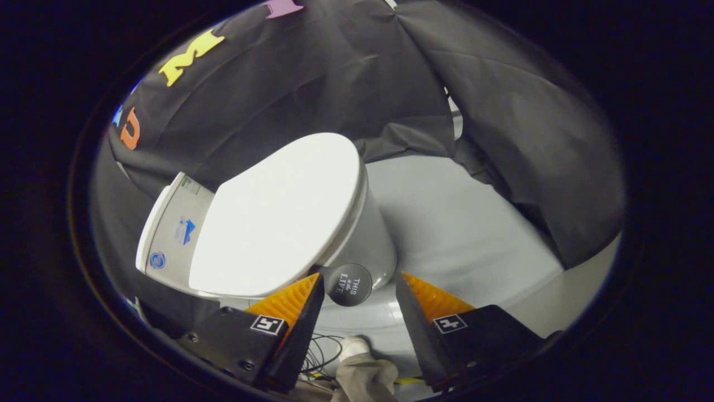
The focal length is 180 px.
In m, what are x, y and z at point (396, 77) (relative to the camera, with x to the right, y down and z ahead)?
(0.159, -0.672, 0.619)

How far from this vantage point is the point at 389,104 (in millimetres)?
766

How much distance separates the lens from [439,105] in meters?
0.65

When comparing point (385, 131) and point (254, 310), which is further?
point (385, 131)

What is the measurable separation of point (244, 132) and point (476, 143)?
109.3 cm

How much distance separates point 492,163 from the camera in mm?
490

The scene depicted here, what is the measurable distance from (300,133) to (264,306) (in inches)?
38.62

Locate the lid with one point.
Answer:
(278, 218)

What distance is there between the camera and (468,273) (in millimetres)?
422

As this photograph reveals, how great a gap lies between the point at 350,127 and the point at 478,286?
3.310ft

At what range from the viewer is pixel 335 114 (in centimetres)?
83.5

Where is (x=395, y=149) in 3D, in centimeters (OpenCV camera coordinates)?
(18.3, -34.6, 93.9)

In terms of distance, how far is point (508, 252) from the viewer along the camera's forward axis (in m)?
0.40

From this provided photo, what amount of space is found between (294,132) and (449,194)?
0.84m

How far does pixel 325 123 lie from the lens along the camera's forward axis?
865 millimetres

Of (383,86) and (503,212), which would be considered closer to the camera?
(503,212)

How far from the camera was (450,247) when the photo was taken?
0.51m

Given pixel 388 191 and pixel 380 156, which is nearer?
pixel 388 191

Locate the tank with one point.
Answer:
(167, 234)

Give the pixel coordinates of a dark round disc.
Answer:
(348, 284)

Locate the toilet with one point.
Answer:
(365, 240)
